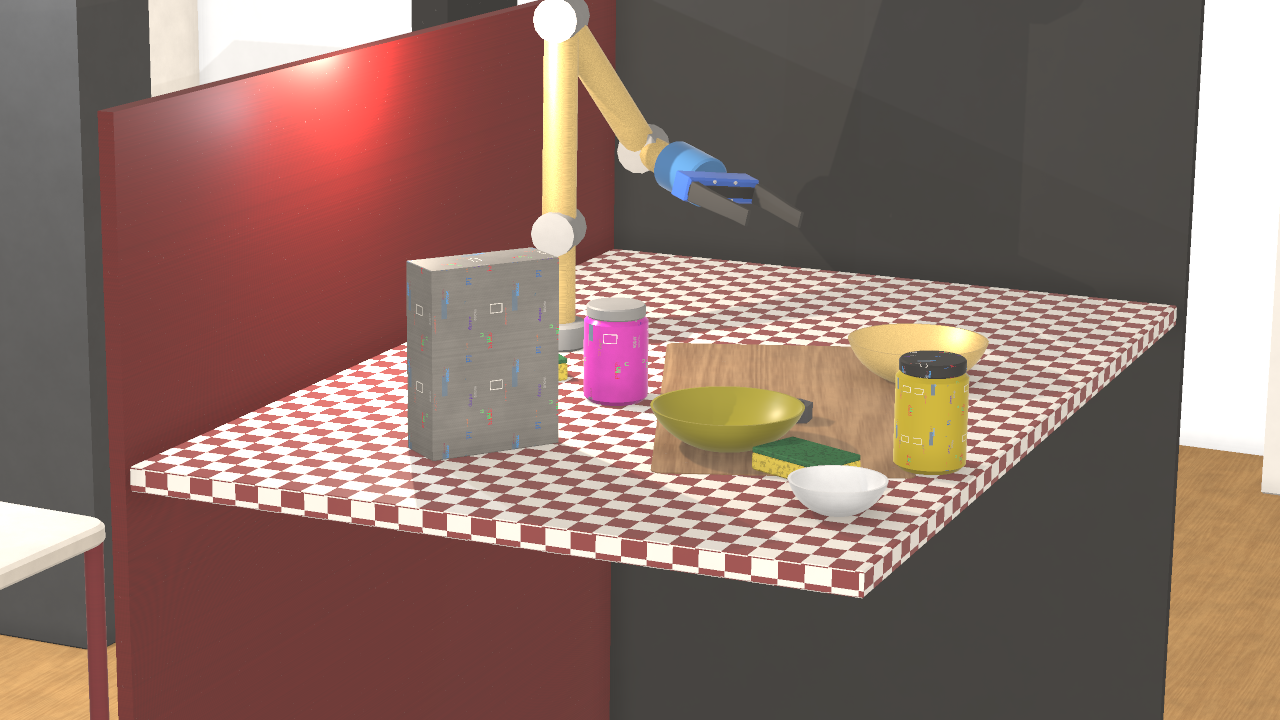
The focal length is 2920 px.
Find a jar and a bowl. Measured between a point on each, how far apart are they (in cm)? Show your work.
Jar: at (931, 412), depth ≈ 320.9 cm
Bowl: at (837, 488), depth ≈ 313.8 cm
Difference in the image plane ≈ 13.5 cm
Depth difference = 320.9 − 313.8 = 7.1 cm
Total distance = √(difference in the image plane² + depth difference²) = √(13.5² + 7.1²) = 15.3 cm
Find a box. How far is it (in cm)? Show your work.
Location: (482, 352)
Edge pixels: (482, 253), (484, 453)
Apparent span = √((484 − 482)² + (453 − 253)²) = 200 px
Real span ≈ 22.6 cm
Depth = focal length × real span ÷ apparent span = 2920 × 22.6 ÷ 200 = 330.0 cm
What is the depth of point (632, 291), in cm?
411.8
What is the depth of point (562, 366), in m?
3.62
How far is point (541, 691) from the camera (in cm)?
432.9
